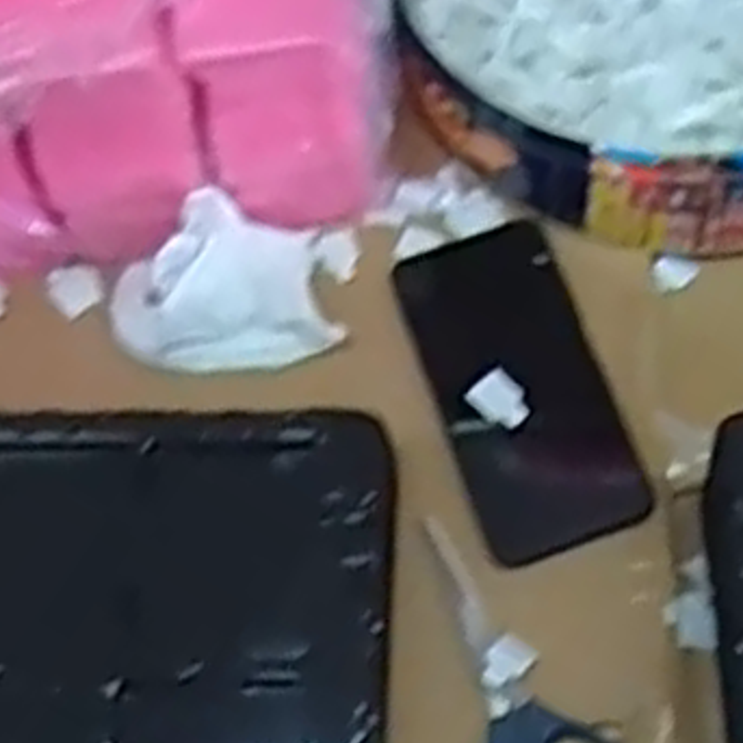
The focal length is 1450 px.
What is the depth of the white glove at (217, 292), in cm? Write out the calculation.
Opposite edges: (117, 276), (350, 275)
Actual size ≈ 11.3 cm
Size in the image = sqrt((350 - 117)^2 + (276 - 275)^2) = 233 px
Distance = focal length * actual size / size in the image = 1450 * 11.3 / 233 = 70.3 cm
